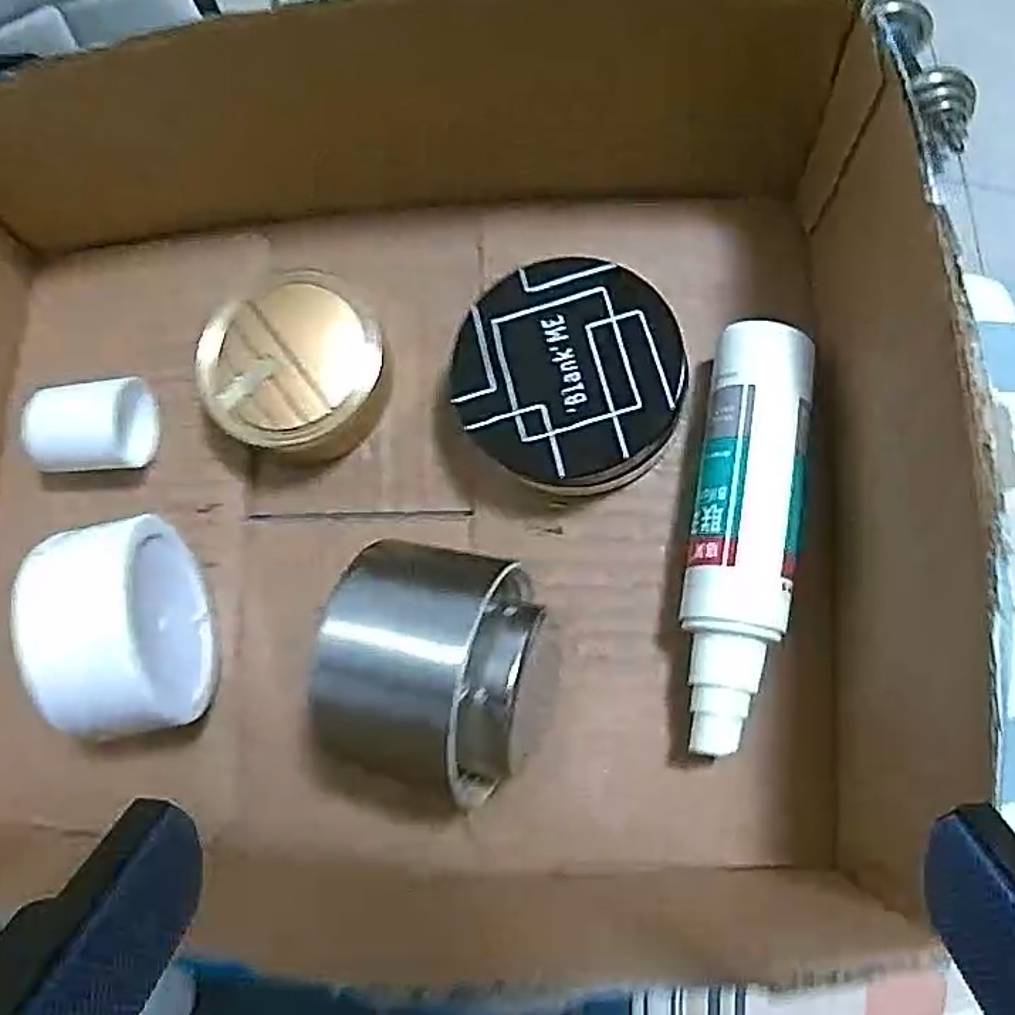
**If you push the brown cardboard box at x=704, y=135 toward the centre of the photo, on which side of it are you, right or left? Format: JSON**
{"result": "right"}

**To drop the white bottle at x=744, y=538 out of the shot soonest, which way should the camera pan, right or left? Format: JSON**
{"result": "left"}

